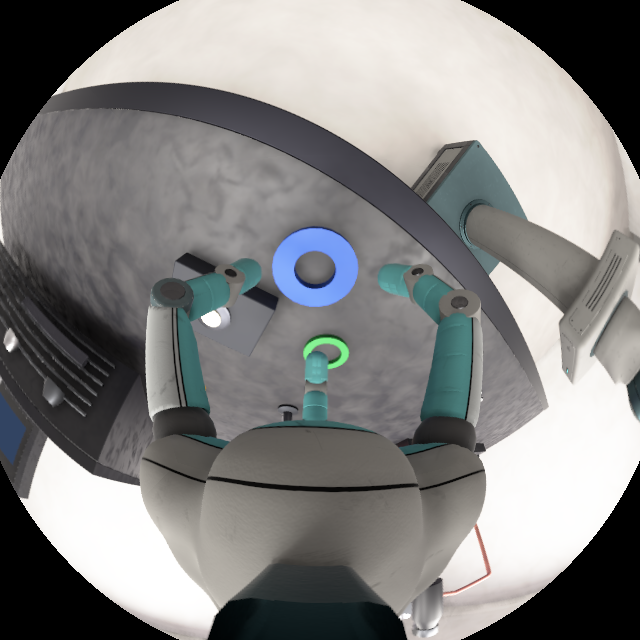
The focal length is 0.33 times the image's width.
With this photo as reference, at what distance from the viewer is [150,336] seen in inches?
2.50

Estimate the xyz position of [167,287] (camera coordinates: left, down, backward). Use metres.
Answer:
(0.070, -0.015, -0.079)

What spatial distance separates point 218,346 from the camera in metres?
0.300

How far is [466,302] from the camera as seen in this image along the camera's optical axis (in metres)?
0.080

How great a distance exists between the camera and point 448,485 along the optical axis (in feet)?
0.108

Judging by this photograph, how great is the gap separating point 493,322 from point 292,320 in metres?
0.319

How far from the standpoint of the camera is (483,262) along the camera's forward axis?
2.236 feet

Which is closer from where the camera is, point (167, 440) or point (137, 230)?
point (167, 440)

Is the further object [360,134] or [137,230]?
[360,134]

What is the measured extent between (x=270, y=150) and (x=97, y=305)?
0.429m

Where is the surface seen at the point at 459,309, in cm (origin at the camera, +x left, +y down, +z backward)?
(-6.3, -0.5, -8.1)

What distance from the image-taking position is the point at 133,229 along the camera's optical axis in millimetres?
181

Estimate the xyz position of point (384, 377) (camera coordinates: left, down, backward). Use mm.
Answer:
(-111, 99, -342)

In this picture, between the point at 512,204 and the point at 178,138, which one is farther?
the point at 512,204

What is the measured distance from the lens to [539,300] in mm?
1105

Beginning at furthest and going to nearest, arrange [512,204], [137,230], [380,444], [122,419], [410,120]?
[410,120]
[512,204]
[122,419]
[137,230]
[380,444]

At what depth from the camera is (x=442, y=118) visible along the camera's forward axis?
21.00 inches

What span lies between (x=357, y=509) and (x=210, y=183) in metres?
0.248

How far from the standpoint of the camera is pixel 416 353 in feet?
1.008

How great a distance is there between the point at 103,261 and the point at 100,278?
0.043 m

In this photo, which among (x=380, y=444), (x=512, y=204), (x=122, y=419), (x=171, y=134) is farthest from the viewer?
(x=512, y=204)

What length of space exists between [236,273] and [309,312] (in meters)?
0.149

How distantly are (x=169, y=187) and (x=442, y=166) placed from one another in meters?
0.873
